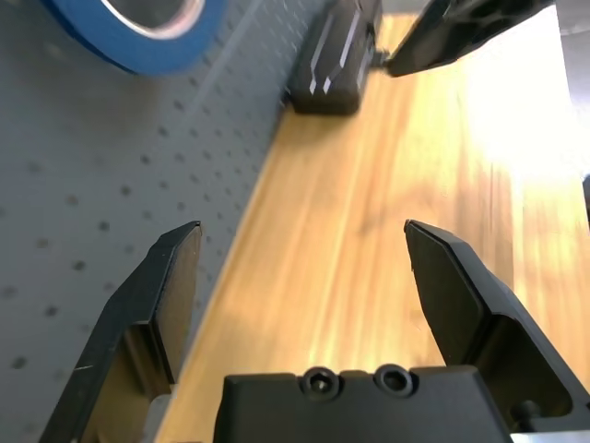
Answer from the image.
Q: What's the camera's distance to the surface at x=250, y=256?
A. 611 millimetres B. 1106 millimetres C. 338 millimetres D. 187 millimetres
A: C. 338 millimetres
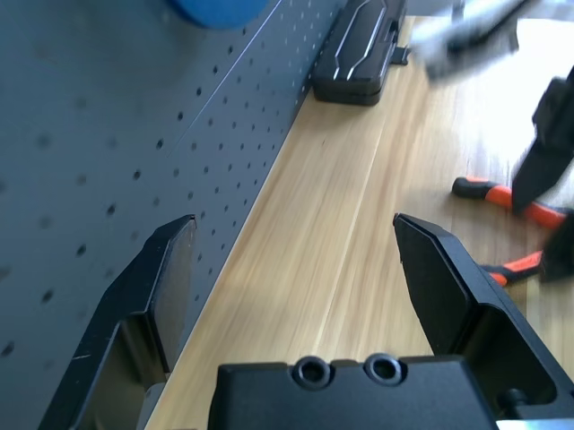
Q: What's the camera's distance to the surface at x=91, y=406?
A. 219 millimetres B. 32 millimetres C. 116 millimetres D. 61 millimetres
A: D. 61 millimetres
